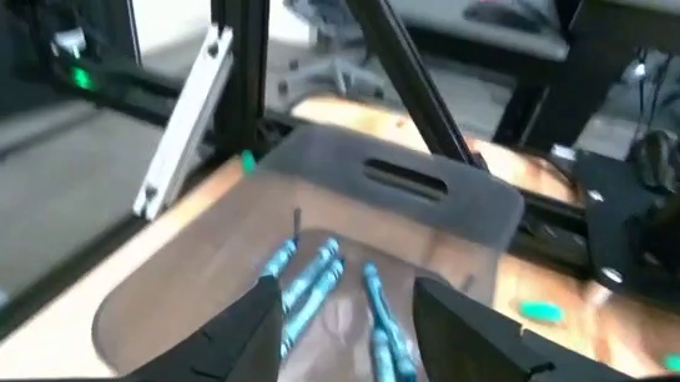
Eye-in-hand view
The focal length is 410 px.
What is the Euclidean distance from the gripper fingertips to the green stub at (x=539, y=311)? (in millimetres) A rough figure will do. Answer in JSON. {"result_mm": 211}
I need to line up with the blue crayon at (x=328, y=250). How far sideways? (in millimetres) A rough figure will do. Answer in JSON. Positive means right. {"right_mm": -2}
How far in front of the end effector tip, along its axis, is the blue crayon at (x=328, y=250)? (in millimetres) A rough figure will do. Answer in JSON. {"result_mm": 157}
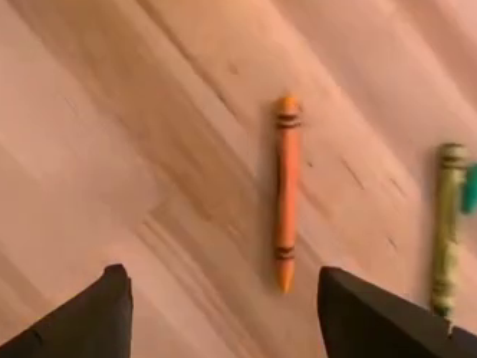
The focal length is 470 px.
What is the Euclidean distance from the gripper fingertips to the orange crayon at (x=289, y=108)? (in millimetres) A rough figure will do. Answer in JSON. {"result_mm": 125}
I need to line up with the yellow-green crayon at (x=453, y=154). How far sideways? (in millimetres) A rough figure will do. Answer in JSON. Count right as positive. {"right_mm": 115}
How far in front of the end effector tip, along its axis, is the yellow-green crayon at (x=453, y=154)? (in millimetres) A rough figure will do. Answer in JSON. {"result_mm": 119}
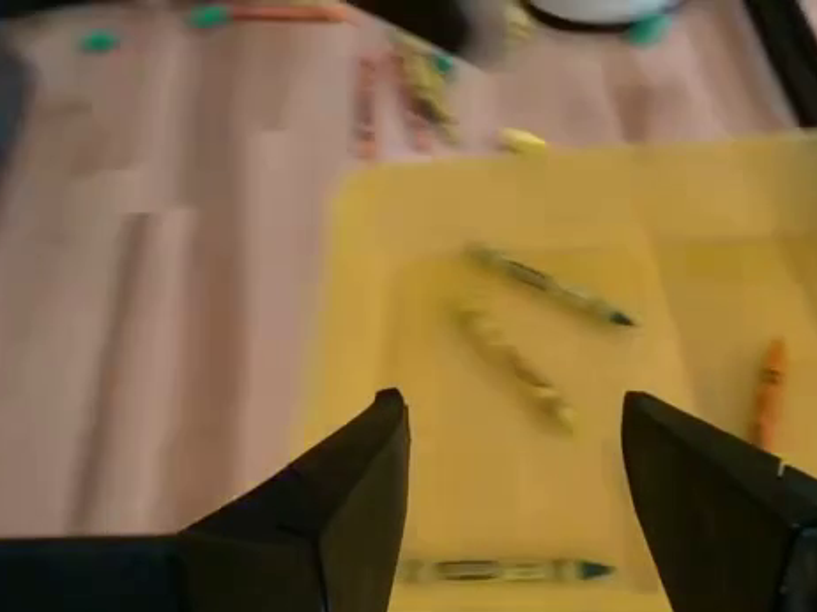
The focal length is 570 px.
What is the Euclidean distance from the gripper fingertips to the orange-red crayon at (x=768, y=397)? (in millimetres) A rough figure will do. Answer in JSON. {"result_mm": 195}
